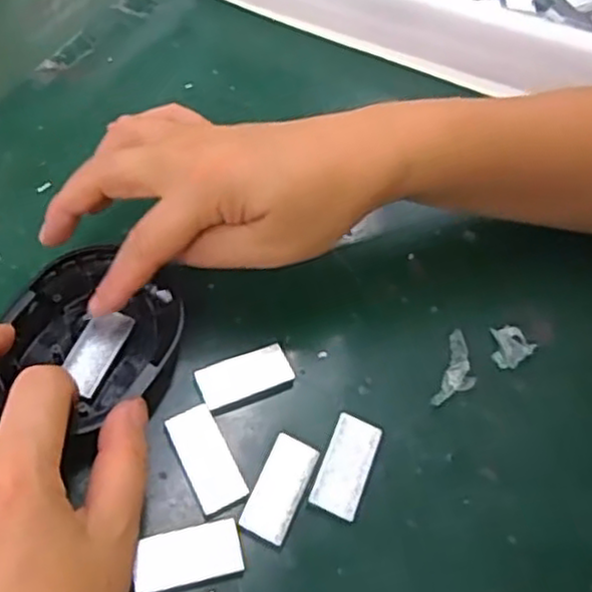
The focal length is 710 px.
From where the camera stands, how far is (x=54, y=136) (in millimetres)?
389

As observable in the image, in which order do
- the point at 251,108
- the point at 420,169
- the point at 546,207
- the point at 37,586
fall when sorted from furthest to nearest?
the point at 251,108, the point at 546,207, the point at 420,169, the point at 37,586

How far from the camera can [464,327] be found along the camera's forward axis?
0.367 metres

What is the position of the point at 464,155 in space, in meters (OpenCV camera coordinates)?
(0.074, -0.064, 0.316)

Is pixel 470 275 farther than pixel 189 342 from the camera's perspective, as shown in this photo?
Yes

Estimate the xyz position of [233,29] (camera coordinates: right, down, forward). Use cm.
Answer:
(-4.3, -18.4, 46.6)

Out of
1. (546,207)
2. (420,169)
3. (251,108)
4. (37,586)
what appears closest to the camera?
(37,586)

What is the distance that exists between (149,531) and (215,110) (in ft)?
0.804

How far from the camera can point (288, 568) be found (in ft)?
0.964

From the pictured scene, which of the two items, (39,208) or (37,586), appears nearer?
(37,586)

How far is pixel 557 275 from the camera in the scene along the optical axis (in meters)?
0.391

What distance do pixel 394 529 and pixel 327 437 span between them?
0.045 meters

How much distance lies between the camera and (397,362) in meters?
0.349

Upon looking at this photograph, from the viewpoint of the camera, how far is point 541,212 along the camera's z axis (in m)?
0.362

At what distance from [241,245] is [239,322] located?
59 mm

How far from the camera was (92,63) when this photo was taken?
422mm

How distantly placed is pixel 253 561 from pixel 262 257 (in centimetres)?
12.0

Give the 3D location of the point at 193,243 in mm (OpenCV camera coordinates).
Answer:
(-45, -23, 302)

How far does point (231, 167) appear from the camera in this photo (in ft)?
0.951

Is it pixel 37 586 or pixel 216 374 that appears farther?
pixel 216 374

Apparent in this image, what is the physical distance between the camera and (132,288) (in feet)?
0.986

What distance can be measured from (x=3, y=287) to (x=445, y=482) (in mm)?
223

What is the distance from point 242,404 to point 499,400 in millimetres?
120
